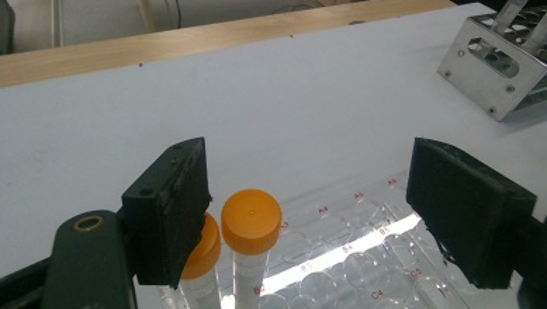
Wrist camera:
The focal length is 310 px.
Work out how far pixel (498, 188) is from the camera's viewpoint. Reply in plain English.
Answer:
Depth: 0.070 m.
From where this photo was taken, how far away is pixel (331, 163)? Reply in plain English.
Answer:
0.279 m, roughly.
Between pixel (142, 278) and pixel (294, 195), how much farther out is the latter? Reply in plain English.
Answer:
0.184 m more distance.
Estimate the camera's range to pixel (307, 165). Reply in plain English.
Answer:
The camera is 0.276 m from pixel (307, 165).
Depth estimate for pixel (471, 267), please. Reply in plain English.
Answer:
0.077 m from the camera.
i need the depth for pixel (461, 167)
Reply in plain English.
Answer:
Looks like 0.081 m.
